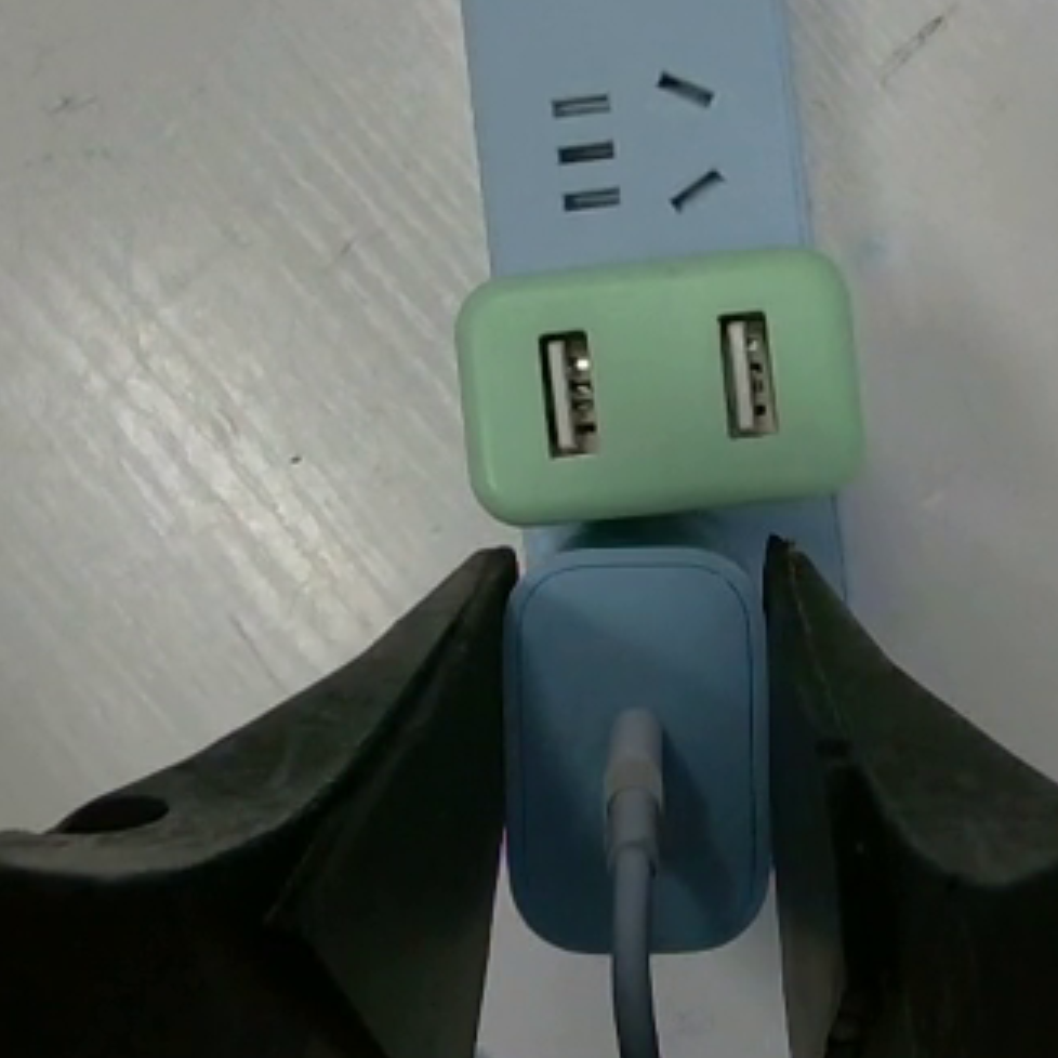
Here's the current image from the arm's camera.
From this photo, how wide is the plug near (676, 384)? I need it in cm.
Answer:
About 2.4 cm
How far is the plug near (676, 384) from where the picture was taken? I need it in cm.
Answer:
About 12.4 cm
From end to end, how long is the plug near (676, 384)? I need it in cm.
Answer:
About 3.8 cm
